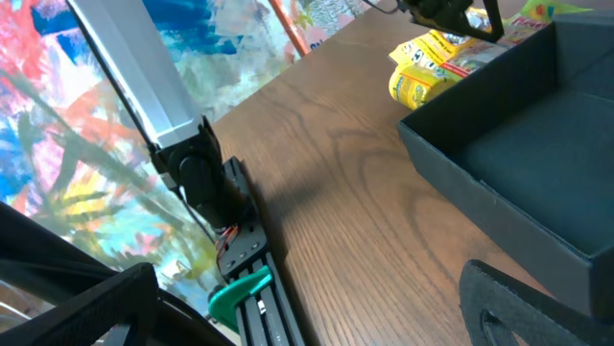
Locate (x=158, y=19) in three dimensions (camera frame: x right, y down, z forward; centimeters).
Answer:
(-45.9, -47.9, 97.5)

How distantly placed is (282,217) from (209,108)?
0.847 meters

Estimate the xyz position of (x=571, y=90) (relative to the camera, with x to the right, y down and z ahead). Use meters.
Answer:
(0.276, -0.083, 0.319)

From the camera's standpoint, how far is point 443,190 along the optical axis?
0.304 meters

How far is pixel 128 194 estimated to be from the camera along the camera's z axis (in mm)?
1203

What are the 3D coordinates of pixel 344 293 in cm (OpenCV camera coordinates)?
(3.9, 11.7, 29.8)

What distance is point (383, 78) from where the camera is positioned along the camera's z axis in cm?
56.1

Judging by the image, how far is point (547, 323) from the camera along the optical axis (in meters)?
0.062

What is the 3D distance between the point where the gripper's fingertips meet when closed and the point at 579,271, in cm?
15.8

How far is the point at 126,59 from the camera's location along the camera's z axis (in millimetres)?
297

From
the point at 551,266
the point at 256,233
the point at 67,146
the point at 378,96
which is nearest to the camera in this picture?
the point at 551,266

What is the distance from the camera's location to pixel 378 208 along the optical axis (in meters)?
0.352

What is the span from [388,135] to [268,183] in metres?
0.208

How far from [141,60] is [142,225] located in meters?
1.151

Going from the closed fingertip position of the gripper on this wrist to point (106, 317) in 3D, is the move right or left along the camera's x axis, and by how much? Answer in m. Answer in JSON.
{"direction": "left", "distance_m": 0.046}

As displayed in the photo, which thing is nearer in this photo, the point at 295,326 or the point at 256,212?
the point at 295,326

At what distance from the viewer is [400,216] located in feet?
1.072

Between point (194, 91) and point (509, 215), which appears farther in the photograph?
point (194, 91)

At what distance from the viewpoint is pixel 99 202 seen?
3.875 feet

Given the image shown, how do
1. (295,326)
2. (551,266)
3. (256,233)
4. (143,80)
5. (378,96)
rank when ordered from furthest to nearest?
1. (378,96)
2. (256,233)
3. (143,80)
4. (295,326)
5. (551,266)

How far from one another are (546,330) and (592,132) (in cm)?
30.6

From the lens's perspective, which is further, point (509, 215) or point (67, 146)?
point (67, 146)

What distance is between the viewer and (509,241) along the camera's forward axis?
223 mm

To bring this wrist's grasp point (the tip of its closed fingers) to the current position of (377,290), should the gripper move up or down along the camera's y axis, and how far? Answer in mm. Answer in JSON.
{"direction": "down", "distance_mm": 73}

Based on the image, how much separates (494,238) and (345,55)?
60.1 centimetres

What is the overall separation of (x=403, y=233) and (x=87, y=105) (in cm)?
111.0

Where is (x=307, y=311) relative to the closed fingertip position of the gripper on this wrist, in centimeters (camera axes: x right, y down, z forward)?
(0.3, 10.3, 21.1)
